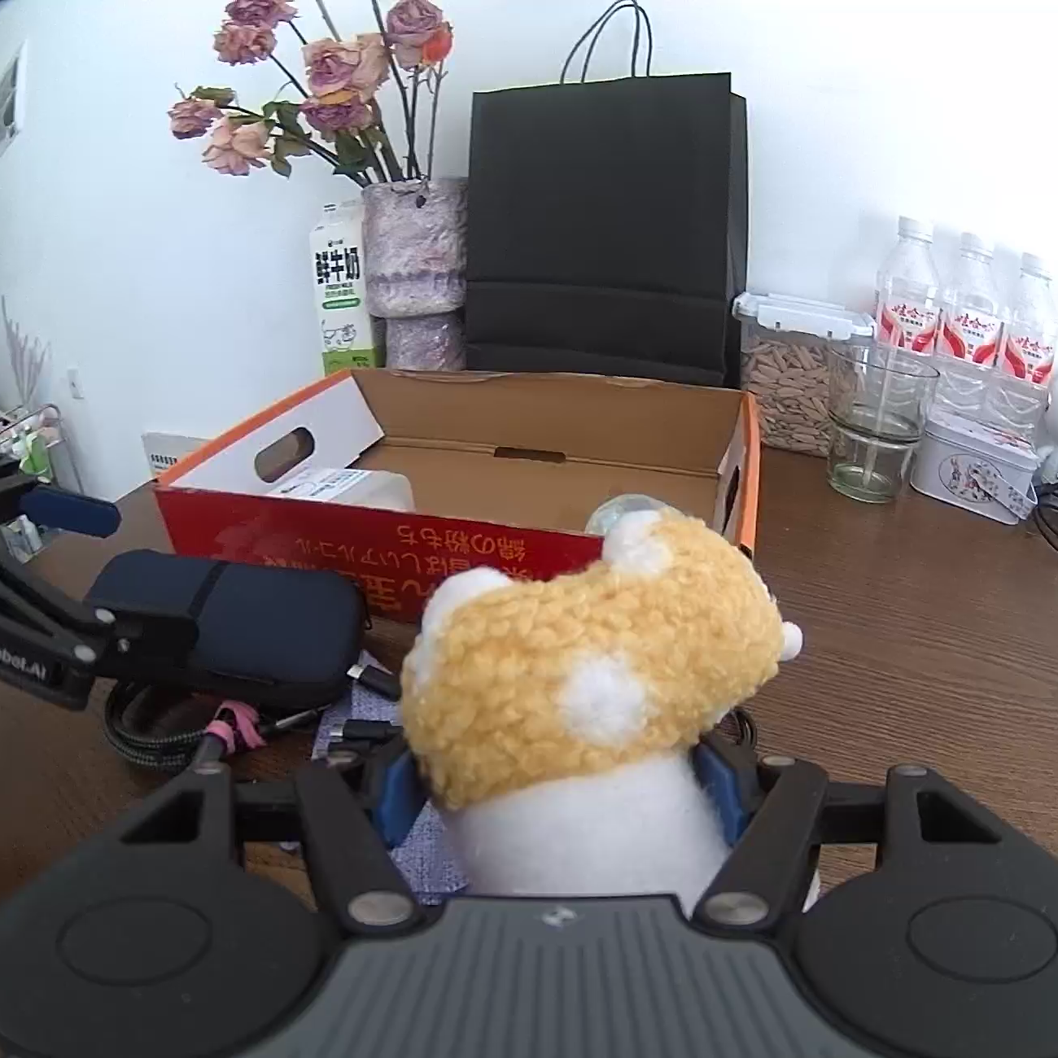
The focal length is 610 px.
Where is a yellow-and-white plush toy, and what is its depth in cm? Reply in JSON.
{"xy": [584, 652], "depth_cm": 10.5}
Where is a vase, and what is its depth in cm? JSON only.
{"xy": [413, 261], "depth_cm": 52.7}
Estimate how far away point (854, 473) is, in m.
0.417
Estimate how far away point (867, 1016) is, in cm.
3.7
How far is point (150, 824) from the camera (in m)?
0.065
